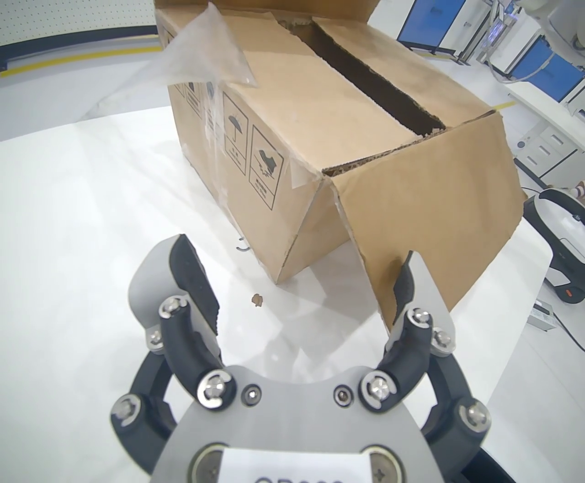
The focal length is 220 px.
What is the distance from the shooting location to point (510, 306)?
31.3cm

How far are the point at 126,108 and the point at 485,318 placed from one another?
1.778 m

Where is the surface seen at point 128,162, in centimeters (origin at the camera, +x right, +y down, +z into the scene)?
(-22.5, -10.4, 27.7)

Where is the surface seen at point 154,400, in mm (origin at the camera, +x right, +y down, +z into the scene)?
(-49, 54, 70)

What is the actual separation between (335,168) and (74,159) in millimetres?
344

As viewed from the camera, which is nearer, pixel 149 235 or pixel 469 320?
pixel 149 235

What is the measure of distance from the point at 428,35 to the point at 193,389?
5.159m

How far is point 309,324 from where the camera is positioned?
0.764 feet

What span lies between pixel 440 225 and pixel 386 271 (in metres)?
0.064

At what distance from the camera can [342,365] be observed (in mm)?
220

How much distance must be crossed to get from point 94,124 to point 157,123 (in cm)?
8.4

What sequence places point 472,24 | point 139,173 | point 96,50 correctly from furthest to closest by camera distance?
point 472,24 > point 96,50 > point 139,173

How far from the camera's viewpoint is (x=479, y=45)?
13.661 feet

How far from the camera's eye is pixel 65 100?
1102 mm

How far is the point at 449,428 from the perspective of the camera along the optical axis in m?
0.060

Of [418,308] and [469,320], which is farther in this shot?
[469,320]

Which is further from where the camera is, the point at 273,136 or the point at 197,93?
the point at 197,93

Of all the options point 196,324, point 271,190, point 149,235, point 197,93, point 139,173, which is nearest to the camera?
point 196,324

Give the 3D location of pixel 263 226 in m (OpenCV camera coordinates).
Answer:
(-0.031, -0.013, 0.192)

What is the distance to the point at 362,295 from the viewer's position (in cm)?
26.4

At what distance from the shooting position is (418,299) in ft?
0.295

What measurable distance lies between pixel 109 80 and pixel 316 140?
6.270 ft

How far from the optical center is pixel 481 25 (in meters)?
3.761
